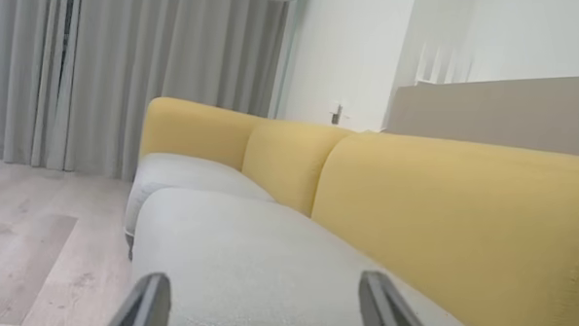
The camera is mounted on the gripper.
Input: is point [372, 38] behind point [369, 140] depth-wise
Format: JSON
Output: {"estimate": true}
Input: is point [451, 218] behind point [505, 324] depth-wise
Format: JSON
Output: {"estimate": true}
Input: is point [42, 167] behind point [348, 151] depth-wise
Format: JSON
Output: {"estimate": true}
